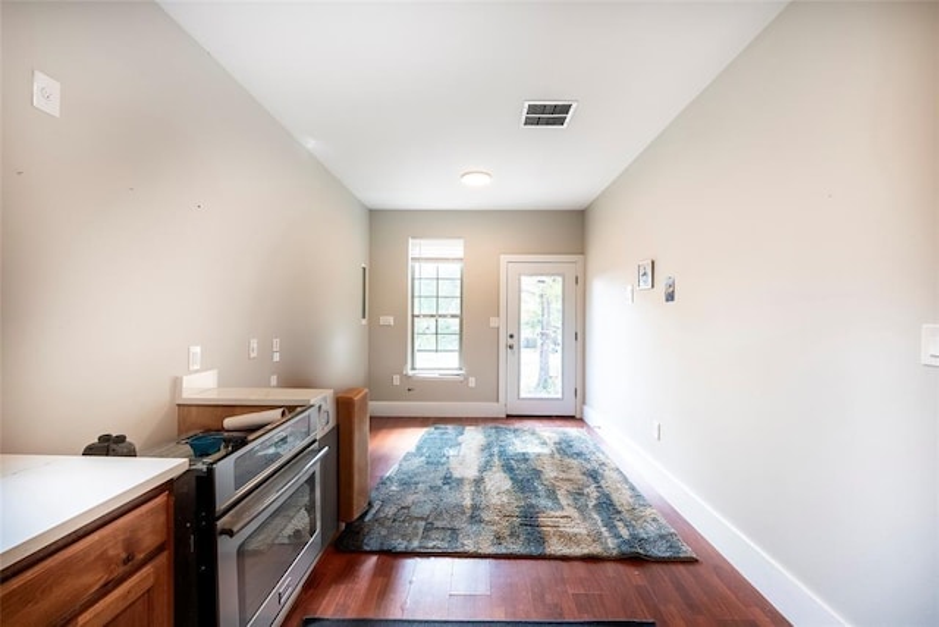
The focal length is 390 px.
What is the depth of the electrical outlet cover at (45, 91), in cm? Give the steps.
Opposite edges: (35, 70), (60, 116)
Actual span ≈ 16.3 cm
Apparent span = √((60 − 35)² + (116 − 70)²) = 52 px
Depth = focal length × actual span ÷ apparent span = 390 × 16.3 ÷ 52 = 122.2 cm
